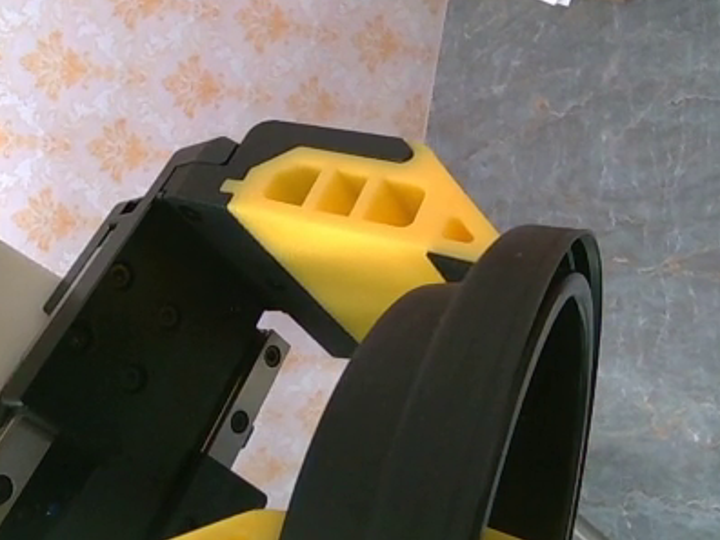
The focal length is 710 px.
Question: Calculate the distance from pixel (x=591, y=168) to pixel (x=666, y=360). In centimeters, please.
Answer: My estimate is 14.5 cm.

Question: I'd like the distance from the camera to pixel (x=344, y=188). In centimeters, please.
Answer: Approximately 14.4 cm.

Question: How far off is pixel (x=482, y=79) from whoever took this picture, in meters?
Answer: Maybe 0.623 m.

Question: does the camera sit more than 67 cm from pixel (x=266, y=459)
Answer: Yes

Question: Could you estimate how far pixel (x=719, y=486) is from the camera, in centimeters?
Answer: It's 39.5 cm away.

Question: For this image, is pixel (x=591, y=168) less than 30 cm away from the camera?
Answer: No

